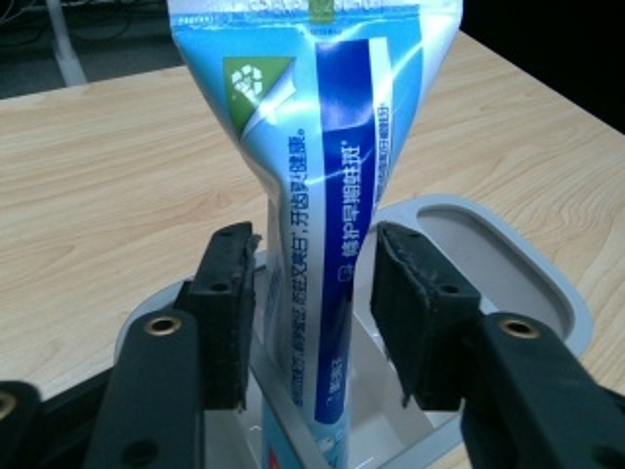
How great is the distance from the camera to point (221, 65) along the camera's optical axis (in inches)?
2.62

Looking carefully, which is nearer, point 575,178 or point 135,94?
point 135,94

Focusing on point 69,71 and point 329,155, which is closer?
point 329,155

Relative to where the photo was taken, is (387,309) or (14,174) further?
(14,174)

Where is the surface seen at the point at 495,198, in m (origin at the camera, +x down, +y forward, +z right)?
(-0.030, 0.362, 0.149)

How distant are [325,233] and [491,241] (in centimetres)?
11.8

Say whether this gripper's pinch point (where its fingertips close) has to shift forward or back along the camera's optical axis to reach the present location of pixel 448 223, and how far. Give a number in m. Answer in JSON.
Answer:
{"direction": "forward", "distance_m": 0.068}

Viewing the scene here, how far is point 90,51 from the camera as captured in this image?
140.7cm

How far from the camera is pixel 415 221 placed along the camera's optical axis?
0.550 ft

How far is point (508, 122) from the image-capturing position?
0.443 meters

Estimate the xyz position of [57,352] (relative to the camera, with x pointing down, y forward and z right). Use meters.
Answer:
(0.063, 0.213, -0.137)

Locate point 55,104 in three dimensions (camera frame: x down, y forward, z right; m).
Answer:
(-0.108, 0.331, -0.214)

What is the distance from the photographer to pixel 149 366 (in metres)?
0.057

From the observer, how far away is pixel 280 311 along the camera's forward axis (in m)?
0.094

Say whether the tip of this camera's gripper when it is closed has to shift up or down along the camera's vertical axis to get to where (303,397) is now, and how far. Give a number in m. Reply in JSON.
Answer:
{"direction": "down", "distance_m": 0.036}

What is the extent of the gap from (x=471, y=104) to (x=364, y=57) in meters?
0.426

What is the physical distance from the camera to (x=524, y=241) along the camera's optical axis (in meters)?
0.171

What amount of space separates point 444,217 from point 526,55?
621 millimetres

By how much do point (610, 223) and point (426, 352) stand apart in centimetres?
37.0

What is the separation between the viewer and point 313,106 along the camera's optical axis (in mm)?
69

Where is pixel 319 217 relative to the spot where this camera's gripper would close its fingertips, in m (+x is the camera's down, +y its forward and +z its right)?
(-0.010, -0.027, 0.002)

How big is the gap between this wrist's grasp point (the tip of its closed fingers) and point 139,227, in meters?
0.199

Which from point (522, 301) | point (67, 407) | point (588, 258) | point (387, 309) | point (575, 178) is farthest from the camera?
point (575, 178)

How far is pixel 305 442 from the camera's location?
0.357ft

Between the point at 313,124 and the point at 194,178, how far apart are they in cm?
25.8

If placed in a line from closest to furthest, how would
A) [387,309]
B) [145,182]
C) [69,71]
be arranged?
[387,309]
[145,182]
[69,71]

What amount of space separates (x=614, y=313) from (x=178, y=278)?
295mm
